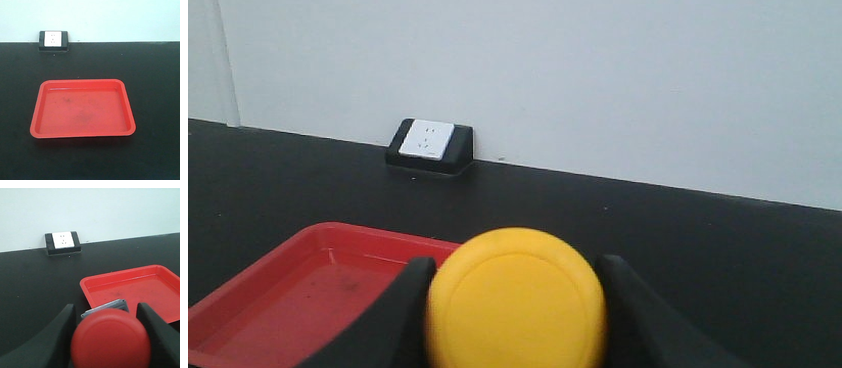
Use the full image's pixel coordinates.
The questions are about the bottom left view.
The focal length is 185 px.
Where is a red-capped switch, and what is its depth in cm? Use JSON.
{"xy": [110, 341], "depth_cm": 8.2}
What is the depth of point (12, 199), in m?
0.744
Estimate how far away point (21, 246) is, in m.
0.848
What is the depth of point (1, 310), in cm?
51.6
